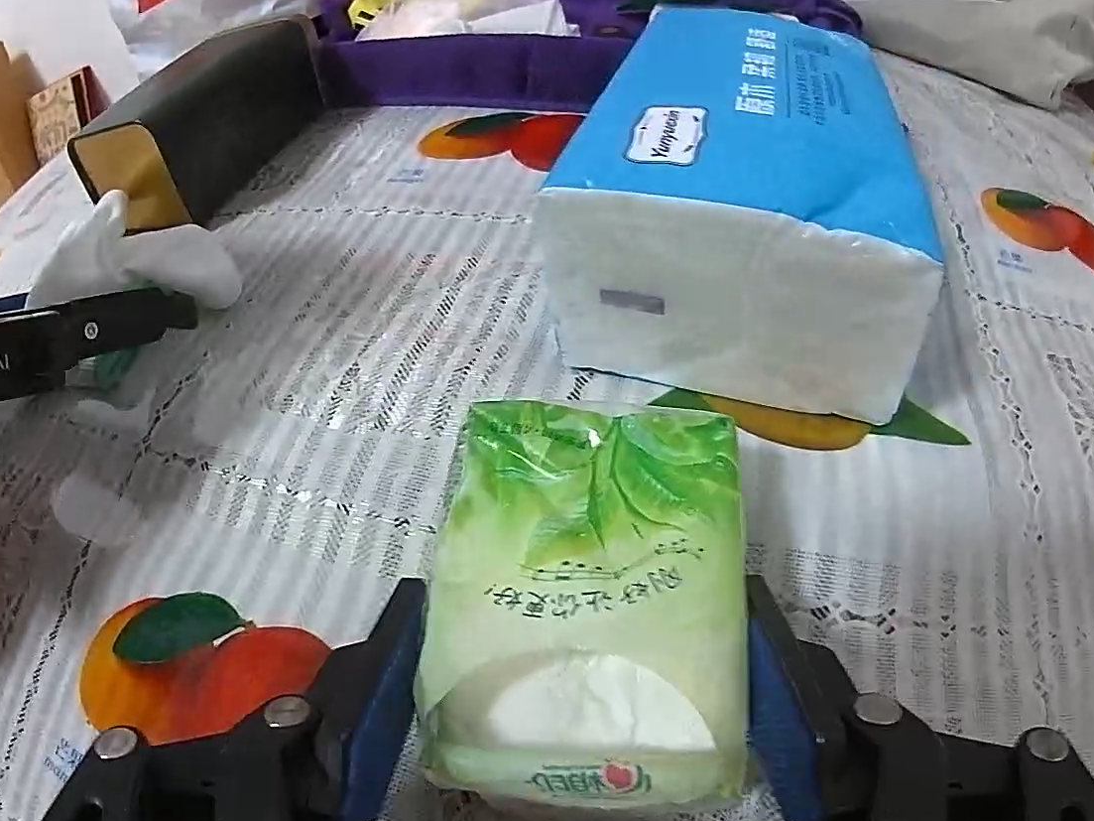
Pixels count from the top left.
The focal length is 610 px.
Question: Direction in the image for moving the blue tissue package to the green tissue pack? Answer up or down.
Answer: Down.

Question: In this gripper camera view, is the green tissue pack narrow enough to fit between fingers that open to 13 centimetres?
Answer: Yes.

